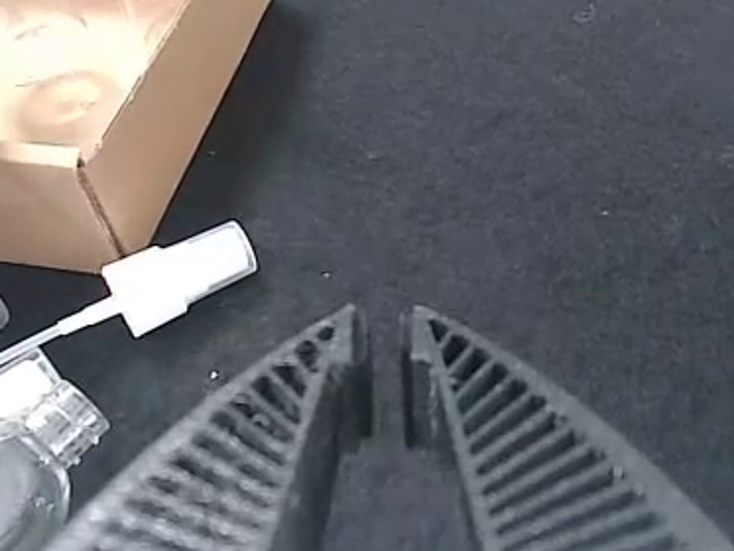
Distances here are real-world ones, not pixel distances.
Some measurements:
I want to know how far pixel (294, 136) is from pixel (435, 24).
approx 7.5cm
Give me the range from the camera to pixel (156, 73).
28.0cm from the camera.
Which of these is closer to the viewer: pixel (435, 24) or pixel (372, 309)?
Pixel (372, 309), by the look of it.
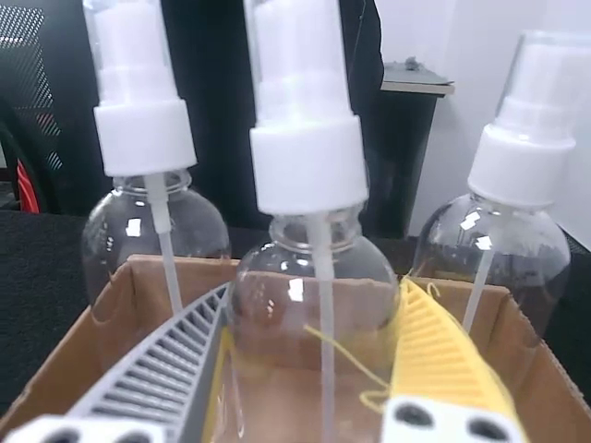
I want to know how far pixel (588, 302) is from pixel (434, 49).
approx 136.4cm
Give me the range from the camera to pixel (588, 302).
26.1cm from the camera.
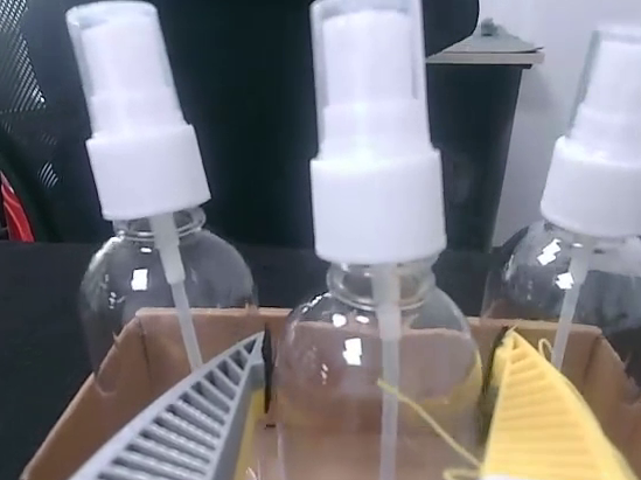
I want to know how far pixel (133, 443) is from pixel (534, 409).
approx 7.0cm
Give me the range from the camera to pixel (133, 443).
8.7cm from the camera.
